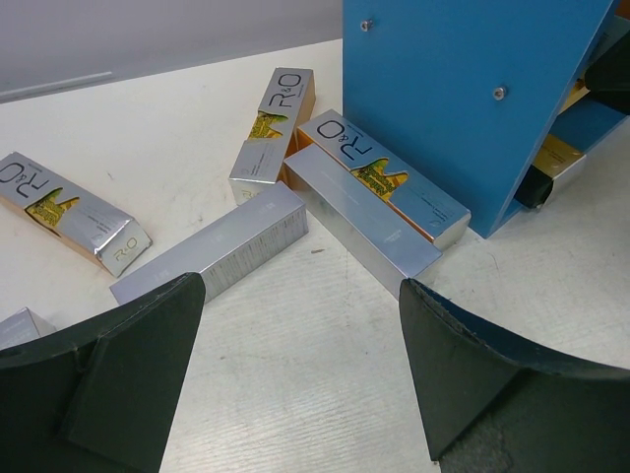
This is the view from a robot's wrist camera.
Prompt: For the silver foil-faced toothpaste box @ 372,232, is its width over 2 centimetres?
A) Yes B) No
Response: A) Yes

Prompt: dist the long silver cardboard toothpaste box @ 226,250 to the silver foil-faced toothpaste box @ 372,232?
A) 5.7 centimetres B) 11.8 centimetres
Response: B) 11.8 centimetres

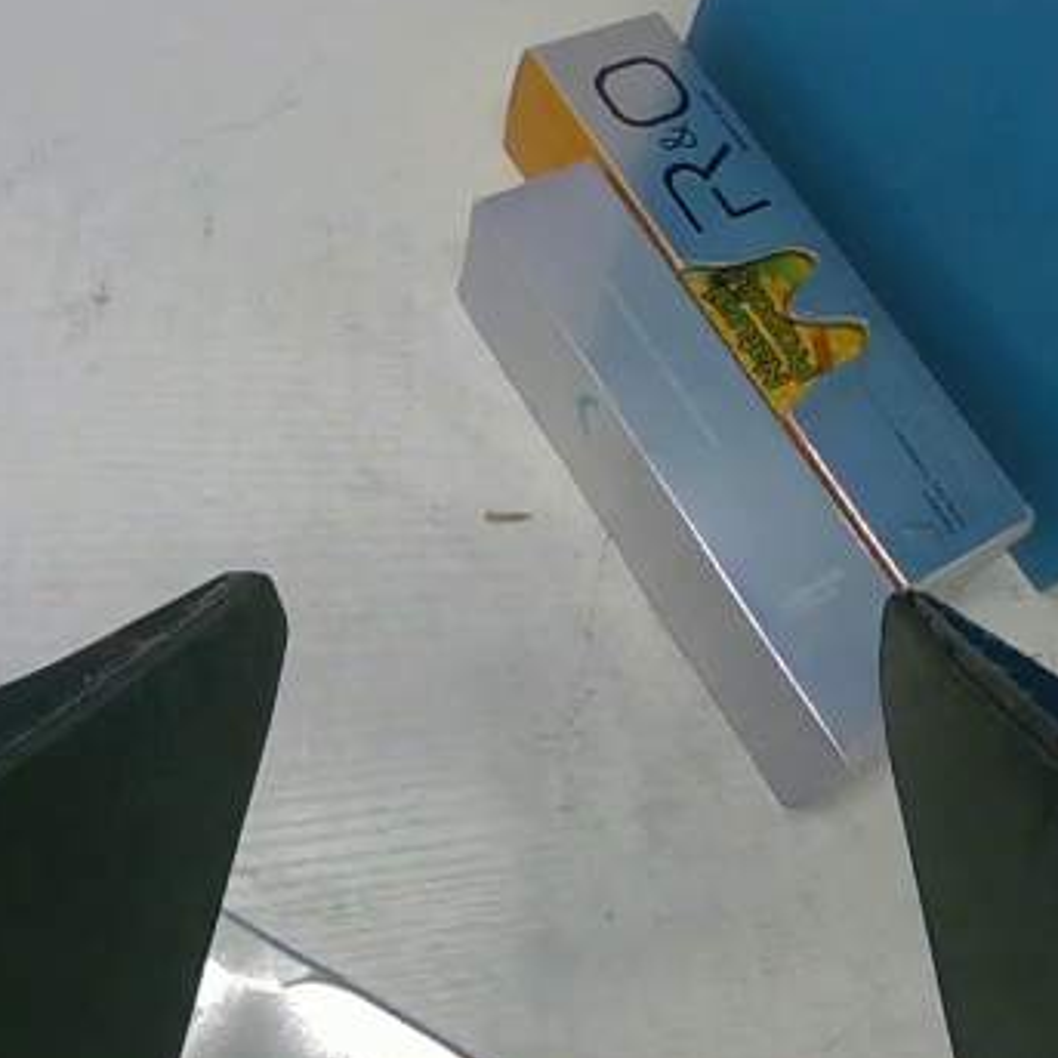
Prompt: For the long silver-grey cardboard toothpaste box @ 769,590, is its width over 10 centimetres?
A) Yes B) No
Response: B) No

